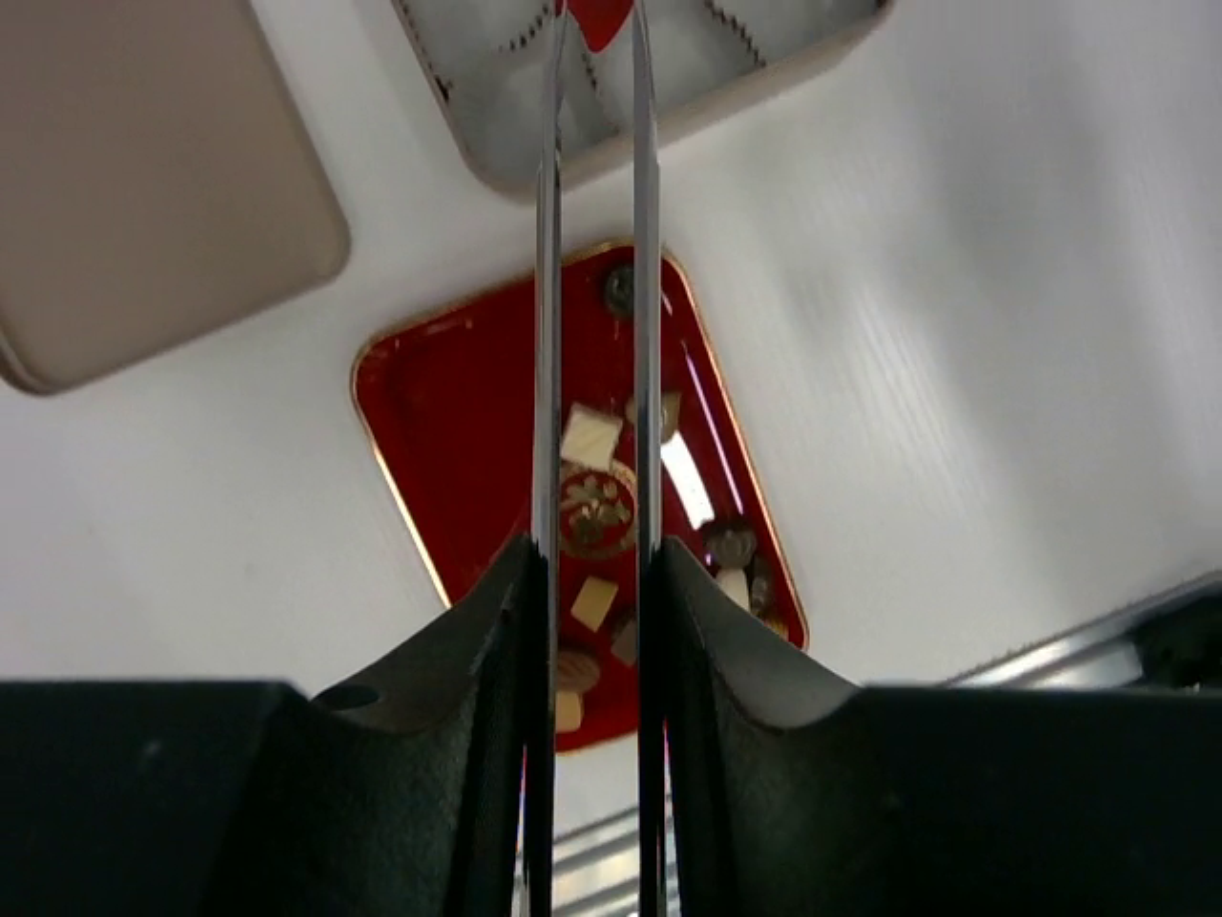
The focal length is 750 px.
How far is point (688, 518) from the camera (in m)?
0.383
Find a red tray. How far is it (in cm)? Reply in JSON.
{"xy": [443, 383], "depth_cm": 37.0}
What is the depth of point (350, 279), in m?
0.359
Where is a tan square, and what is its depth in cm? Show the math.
Position in the image: (596, 597)
Edges: (583, 623), (603, 582)
Apparent size = √((603 − 583)² + (623 − 582)²) = 46 px
Actual size ≈ 2.4 cm
Depth = focal length × actual size / apparent size = 750 × 2.4 / 46 = 39.1 cm
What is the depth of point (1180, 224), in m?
0.351
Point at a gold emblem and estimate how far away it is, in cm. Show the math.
Position in the image: (596, 497)
Edges: (597, 470), (597, 558)
Apparent size = 558 − 470 = 88 px
Actual size ≈ 4.6 cm
Depth = focal length × actual size / apparent size = 750 × 4.6 / 88 = 39.2 cm
